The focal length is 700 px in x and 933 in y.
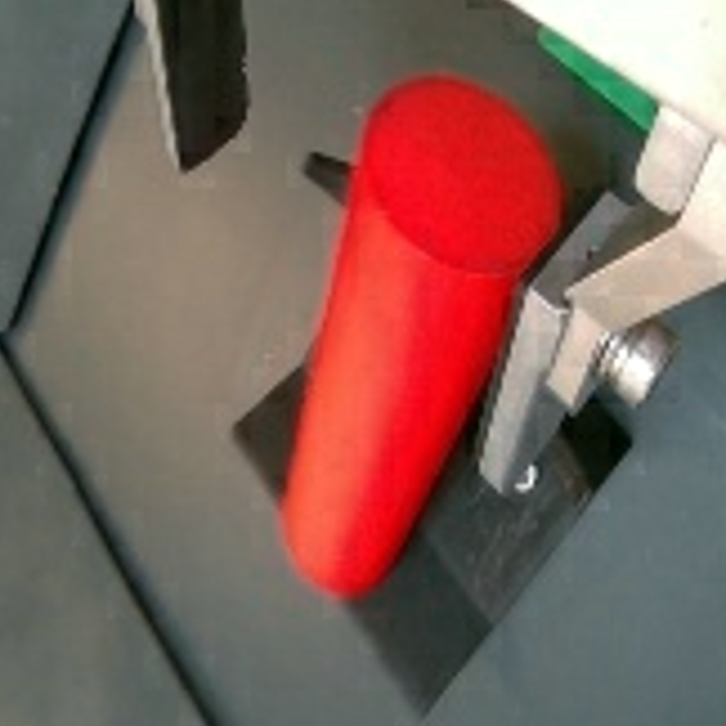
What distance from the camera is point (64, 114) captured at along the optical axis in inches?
14.75

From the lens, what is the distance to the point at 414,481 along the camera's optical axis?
217 mm

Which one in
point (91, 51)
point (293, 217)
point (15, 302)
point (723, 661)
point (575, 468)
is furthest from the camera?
point (15, 302)

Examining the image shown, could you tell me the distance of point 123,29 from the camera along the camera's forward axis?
369mm

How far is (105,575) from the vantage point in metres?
0.380

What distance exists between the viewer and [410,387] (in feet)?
0.599

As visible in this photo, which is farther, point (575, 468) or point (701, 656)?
point (701, 656)

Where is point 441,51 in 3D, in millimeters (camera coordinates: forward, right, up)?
(289, 31, 94)

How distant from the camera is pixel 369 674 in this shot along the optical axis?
1.044 ft

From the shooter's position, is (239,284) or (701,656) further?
(239,284)

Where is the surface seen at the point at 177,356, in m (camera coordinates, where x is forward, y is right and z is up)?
(0.363, -0.098, 0.003)

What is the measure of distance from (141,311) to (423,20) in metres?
0.187

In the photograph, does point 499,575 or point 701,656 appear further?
point 499,575

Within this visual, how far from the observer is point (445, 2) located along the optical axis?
28.8 centimetres

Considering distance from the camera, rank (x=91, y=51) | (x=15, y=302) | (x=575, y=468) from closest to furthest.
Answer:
(x=575, y=468), (x=91, y=51), (x=15, y=302)

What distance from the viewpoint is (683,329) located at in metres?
0.253

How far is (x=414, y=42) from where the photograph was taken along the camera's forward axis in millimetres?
295

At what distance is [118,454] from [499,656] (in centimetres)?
22.5

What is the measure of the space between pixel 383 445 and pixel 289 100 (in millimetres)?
168

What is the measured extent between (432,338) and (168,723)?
0.862ft

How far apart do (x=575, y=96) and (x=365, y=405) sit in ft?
0.440

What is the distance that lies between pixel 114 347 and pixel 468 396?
257 mm

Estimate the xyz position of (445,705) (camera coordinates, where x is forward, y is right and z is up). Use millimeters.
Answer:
(302, 36, -112)
